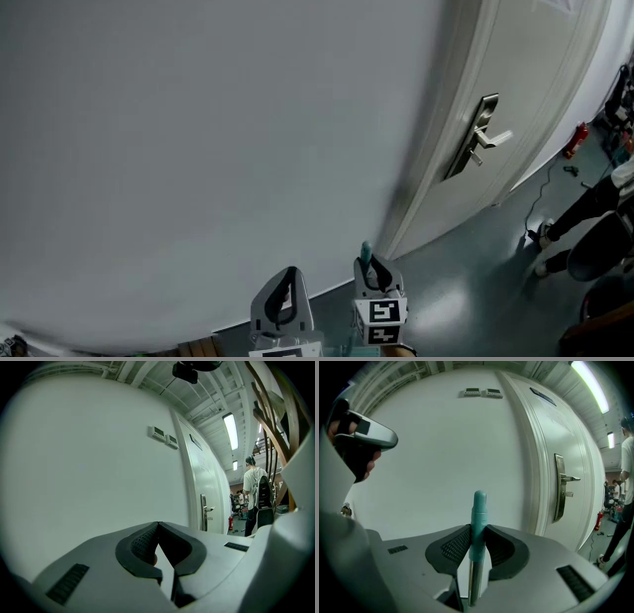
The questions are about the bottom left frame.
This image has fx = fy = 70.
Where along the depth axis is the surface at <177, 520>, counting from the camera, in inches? 12.9 inches
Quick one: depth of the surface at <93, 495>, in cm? 16.4 centimeters
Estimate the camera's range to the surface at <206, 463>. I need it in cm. 86.6 centimeters
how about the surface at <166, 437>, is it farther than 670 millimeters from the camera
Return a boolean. False
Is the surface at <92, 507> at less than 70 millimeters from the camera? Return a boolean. False
